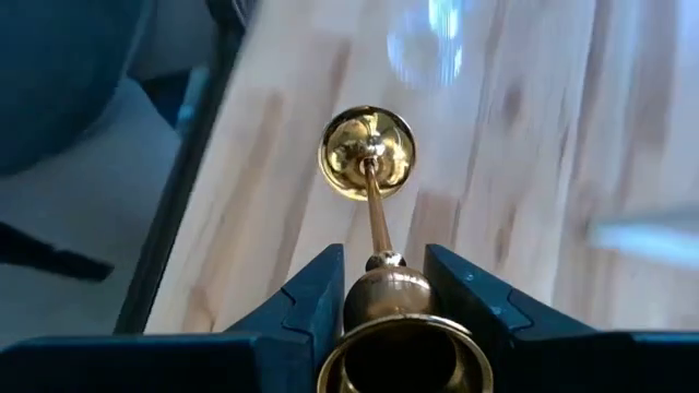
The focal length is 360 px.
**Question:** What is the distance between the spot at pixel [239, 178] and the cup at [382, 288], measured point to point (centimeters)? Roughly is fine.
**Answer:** About 25 centimeters, straight-line.

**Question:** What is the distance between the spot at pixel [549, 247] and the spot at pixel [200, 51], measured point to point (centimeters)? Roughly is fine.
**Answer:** About 36 centimeters, straight-line.

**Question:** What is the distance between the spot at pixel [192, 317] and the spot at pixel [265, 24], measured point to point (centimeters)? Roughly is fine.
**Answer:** About 26 centimeters, straight-line.

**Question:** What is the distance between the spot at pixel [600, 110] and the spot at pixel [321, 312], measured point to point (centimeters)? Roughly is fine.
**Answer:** About 37 centimeters, straight-line.

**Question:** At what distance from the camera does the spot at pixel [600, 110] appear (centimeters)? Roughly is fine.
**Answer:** It's about 33 centimeters away.

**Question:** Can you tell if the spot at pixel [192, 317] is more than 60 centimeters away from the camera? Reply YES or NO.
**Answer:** NO

